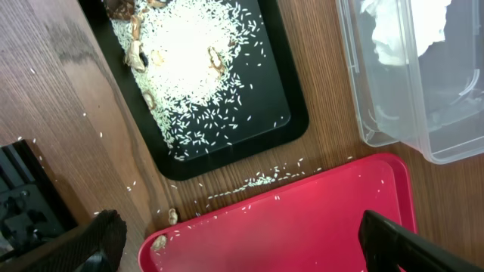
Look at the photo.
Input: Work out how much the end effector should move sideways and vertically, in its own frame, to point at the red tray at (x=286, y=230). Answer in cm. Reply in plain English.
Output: The alignment correction needed for the red tray at (x=286, y=230) in the gripper's frame is 6.7 centimeters to the right and 22.0 centimeters down.
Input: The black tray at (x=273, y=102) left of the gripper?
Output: no
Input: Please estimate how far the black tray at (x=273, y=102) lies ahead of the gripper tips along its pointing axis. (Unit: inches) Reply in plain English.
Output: Depth-wise, along the approach, the black tray at (x=273, y=102) lies in front of the fingers by 9.3 inches.
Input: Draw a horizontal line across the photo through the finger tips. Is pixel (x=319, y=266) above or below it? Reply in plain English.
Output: Pixel (x=319, y=266) appears below the finger tips in the photo.
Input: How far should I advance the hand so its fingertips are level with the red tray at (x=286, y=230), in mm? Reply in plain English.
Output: Projected onto the approach axis, the distance from the fingertips to the red tray at (x=286, y=230) comes to 201 millimeters.
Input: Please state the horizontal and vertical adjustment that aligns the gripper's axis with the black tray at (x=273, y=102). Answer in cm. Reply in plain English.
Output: To line the gripper up with the black tray at (x=273, y=102) in its own frame, it should move 4.0 centimeters to the right and 2.8 centimeters down.
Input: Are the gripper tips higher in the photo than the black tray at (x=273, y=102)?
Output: No.
